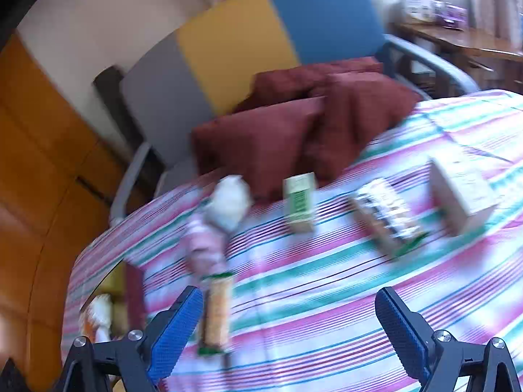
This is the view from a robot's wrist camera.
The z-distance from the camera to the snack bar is 245 millimetres.
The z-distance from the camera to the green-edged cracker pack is 253 millimetres.
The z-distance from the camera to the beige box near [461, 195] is 195 millimetres.
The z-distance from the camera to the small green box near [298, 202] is 282 millimetres.
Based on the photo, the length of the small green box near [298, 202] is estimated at 81 millimetres.
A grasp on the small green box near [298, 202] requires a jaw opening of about 39 millimetres.
